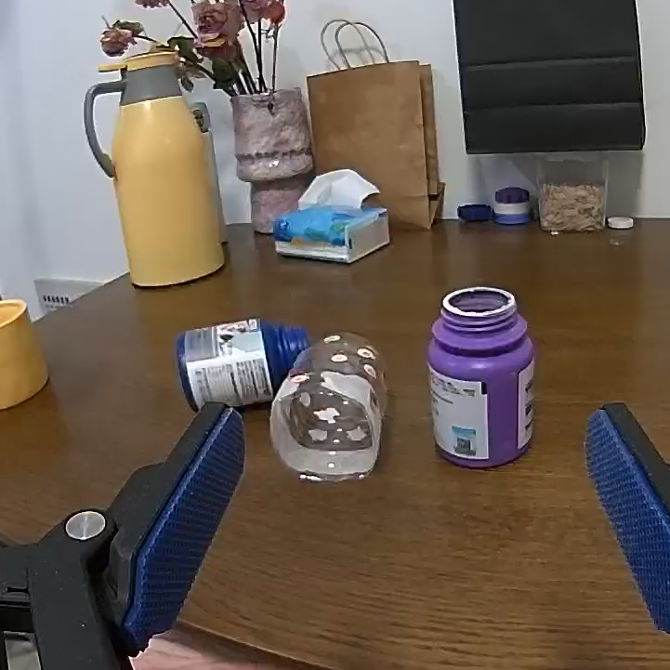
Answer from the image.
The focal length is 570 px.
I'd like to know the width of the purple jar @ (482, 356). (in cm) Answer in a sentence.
The true width of the purple jar @ (482, 356) is 5.9 centimeters.

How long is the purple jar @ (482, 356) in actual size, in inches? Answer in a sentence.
The physical length of the purple jar @ (482, 356) comes to roughly 4.2 inches.

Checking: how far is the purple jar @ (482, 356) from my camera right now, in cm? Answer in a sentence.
The purple jar @ (482, 356) appears at a camera distance of 31.1 centimeters.

